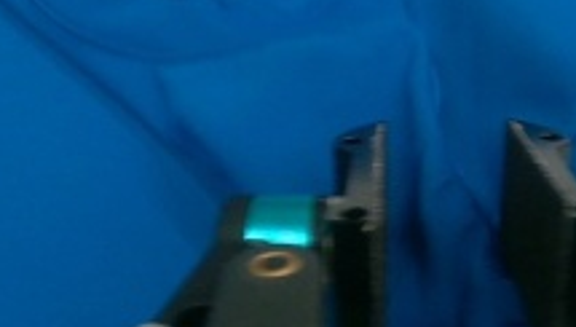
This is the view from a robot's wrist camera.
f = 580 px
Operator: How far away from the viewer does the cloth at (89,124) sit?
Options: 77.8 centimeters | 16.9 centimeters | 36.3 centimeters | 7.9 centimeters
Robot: 16.9 centimeters
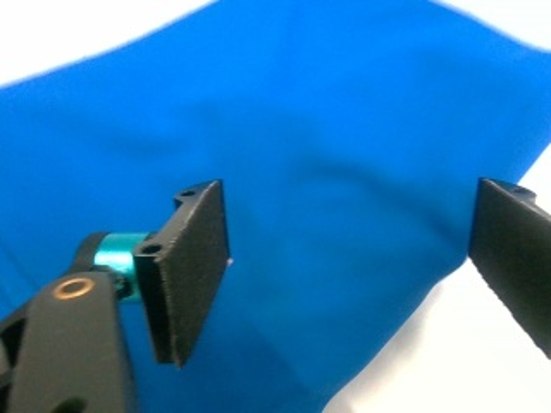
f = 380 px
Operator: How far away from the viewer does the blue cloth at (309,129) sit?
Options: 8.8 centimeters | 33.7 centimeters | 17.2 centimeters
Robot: 17.2 centimeters
